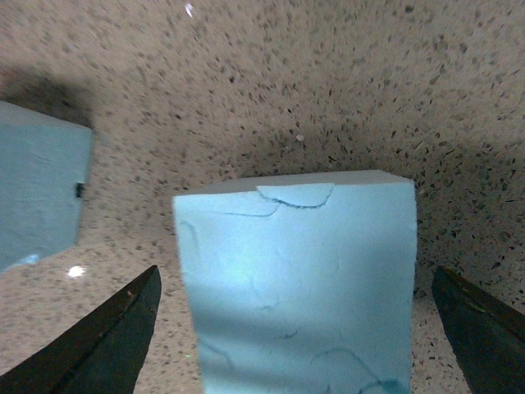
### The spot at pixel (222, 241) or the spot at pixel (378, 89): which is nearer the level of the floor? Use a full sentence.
The one that's lower is the spot at pixel (378, 89).

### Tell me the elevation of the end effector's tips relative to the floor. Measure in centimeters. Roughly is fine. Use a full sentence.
To bring its tips level with the floor, the hand must descend 4 cm.

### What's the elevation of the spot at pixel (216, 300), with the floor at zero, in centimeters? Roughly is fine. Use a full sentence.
The spot at pixel (216, 300) is 6 cm above the floor.

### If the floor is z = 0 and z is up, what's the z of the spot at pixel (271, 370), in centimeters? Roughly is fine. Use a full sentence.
Measured up from the floor, the spot at pixel (271, 370) is at 6 cm.

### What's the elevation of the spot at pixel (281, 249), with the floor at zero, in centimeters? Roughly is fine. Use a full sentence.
Relative to the floor, the height of the spot at pixel (281, 249) is 6 cm.

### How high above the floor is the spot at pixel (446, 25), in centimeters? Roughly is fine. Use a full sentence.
Relative to the floor, the height of the spot at pixel (446, 25) is 0 cm.

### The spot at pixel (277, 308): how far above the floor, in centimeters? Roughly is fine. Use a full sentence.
Measured up from the floor, the spot at pixel (277, 308) is at 6 cm.

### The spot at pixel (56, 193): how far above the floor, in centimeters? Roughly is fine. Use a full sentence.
The spot at pixel (56, 193) is 2 cm above the floor.

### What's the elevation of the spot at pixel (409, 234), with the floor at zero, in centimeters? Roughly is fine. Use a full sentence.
The spot at pixel (409, 234) is 6 cm above the floor.

